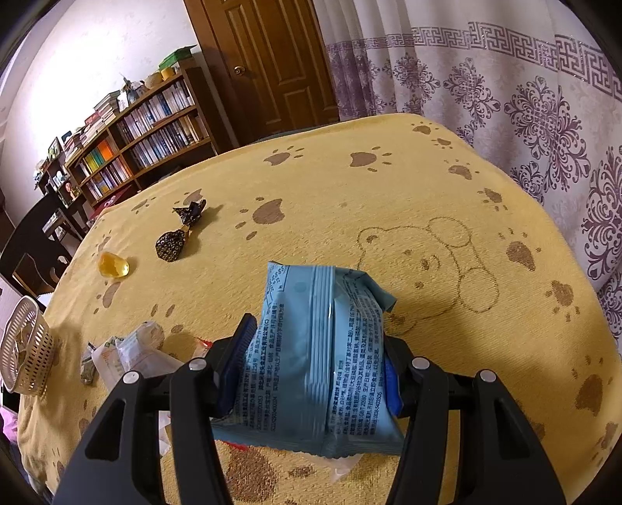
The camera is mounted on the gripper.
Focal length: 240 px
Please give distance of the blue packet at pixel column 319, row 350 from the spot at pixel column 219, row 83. Around 177.6 cm.
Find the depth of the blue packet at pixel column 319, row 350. Around 8.6 cm.
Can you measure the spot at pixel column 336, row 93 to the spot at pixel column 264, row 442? Around 149.3 cm.
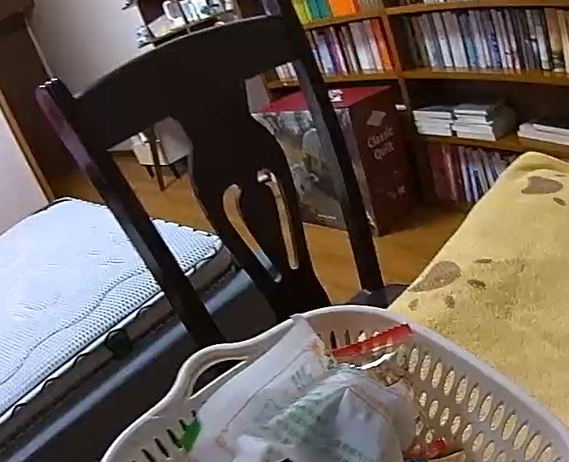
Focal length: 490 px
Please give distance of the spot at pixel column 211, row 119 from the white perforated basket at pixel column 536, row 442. Around 59.9 cm.
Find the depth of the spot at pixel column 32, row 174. Around 355.0 cm.
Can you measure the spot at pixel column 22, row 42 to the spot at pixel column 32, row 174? Around 260.3 cm.
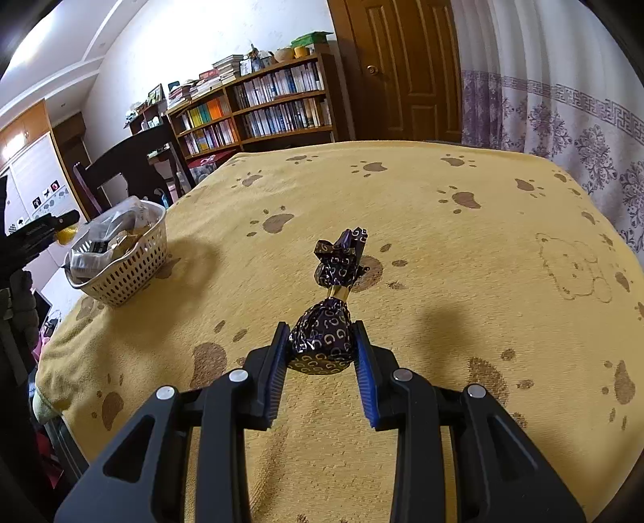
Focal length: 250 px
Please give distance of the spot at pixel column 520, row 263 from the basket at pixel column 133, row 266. Around 41.6 cm.
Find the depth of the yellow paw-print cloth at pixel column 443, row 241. Around 22.7 cm.
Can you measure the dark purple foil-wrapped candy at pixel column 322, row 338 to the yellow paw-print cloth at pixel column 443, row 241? Around 18.2 cm.
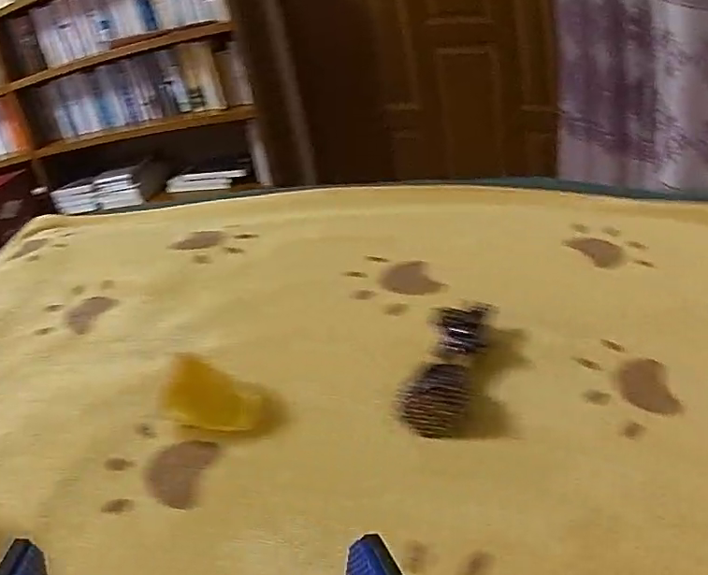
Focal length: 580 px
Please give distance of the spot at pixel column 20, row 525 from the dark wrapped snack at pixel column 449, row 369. Around 22.1 cm.
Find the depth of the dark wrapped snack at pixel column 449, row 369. Around 26.9 cm.
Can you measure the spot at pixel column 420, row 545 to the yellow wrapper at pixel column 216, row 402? Around 11.9 cm.
